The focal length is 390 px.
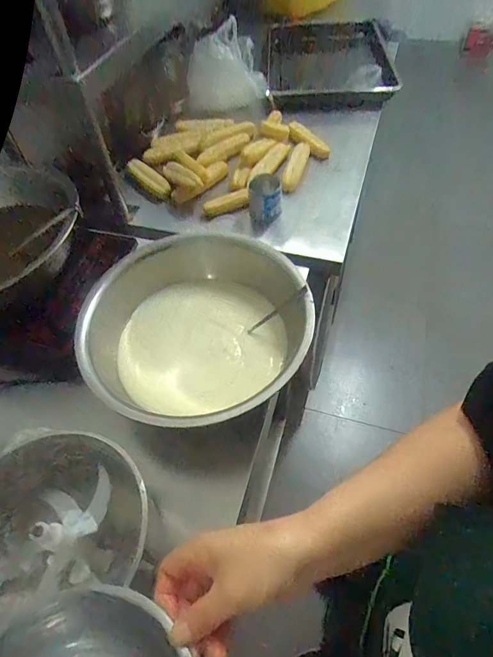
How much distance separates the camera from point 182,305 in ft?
2.036

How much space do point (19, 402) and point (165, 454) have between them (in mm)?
235

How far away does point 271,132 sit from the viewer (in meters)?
0.888

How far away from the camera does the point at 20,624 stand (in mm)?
417

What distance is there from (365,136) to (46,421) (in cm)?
98.8

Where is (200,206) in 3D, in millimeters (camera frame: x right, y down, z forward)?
(-94, -246, 789)

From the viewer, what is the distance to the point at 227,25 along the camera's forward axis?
0.876 meters

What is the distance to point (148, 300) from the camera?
24.57 inches

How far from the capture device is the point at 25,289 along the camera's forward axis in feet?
1.919

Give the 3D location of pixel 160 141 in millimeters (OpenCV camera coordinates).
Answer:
(-194, -422, 882)

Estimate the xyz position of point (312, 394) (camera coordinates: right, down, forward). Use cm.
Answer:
(18.0, 18.2, 107.6)

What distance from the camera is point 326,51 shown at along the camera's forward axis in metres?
1.244

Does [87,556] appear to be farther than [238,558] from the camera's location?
Yes

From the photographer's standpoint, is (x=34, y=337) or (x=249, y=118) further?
(x=249, y=118)

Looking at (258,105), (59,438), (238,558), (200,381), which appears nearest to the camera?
(238,558)

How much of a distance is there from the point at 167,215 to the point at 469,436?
701mm

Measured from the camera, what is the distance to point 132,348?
22.96 inches

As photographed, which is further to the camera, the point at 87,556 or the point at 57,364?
the point at 57,364

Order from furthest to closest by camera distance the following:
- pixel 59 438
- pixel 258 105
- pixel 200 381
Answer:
pixel 258 105
pixel 200 381
pixel 59 438

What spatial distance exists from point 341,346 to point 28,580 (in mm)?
735

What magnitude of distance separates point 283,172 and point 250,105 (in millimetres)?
223

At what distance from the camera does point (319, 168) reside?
862 millimetres

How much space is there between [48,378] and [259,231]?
0.466 m
